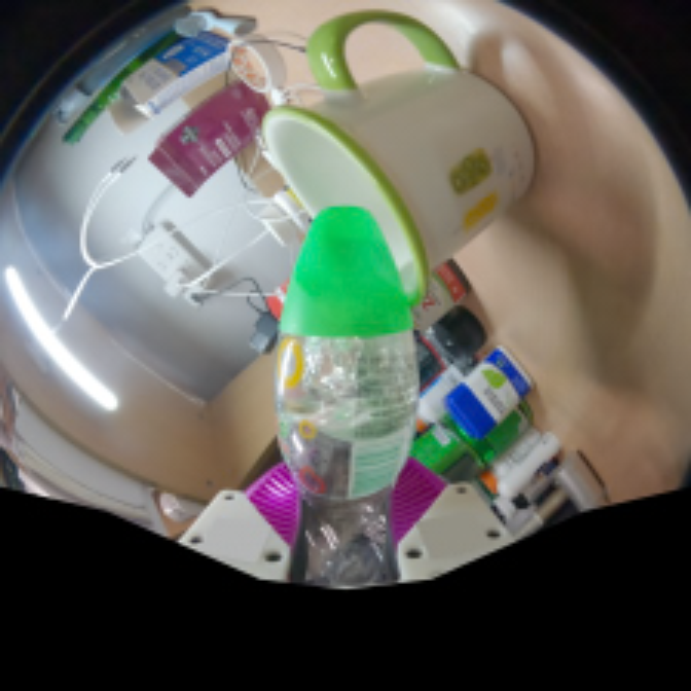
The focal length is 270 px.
Operator: Ranking point 226,337 and point 495,316 by distance from the camera, which comes out farther? Use a full sentence.
Robot: Between point 226,337 and point 495,316, the more distant from the lens is point 226,337.
Operator: What is the depth value of point 310,192? Report lengths in cm. Use a full sentence.
Robot: Point 310,192 sits 12.8 centimeters from the camera.
Operator: which of point 279,279 and point 291,223 does the camera see from farther away
Use a full sentence.
Robot: Of the pair point 279,279 and point 291,223, the one farther out is point 279,279.
Operator: How much distance lies between point 226,337 and point 495,316, point to point? Report lengths in cm. Use a full sentence.
Robot: The segment joining point 226,337 and point 495,316 has a length of 56.8 centimeters.
Operator: distance from point 279,279 to point 291,223? Report lengths in cm. Use a full sentence.
Robot: The straight-line distance between point 279,279 and point 291,223 is 33.3 centimeters.
Operator: So is point 476,417 further from the camera than 9.4 centimeters, would you say? Write 1 for yes and 0 for no.
Robot: 1
